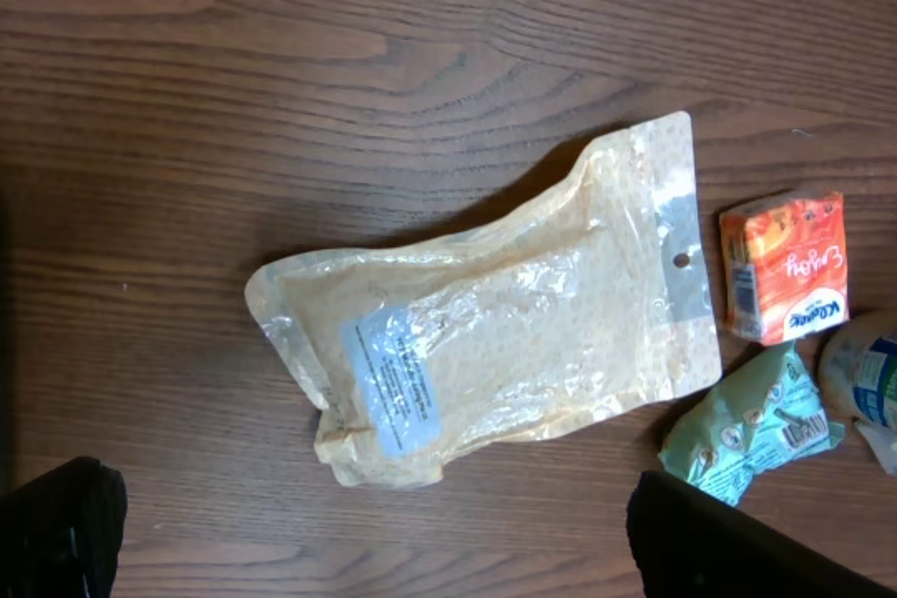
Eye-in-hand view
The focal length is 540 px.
(1) Sideways direction to move the gripper toward the teal packet seen at (758, 426)?
Solution: right
(2) To line up with the small orange packet seen at (784, 230), should the gripper head left or head right?
Solution: right
(3) Tell me whether the small orange packet seen at (784, 230) needs to go down or up in the image to reach the teal packet seen at (758, 426).
Solution: down
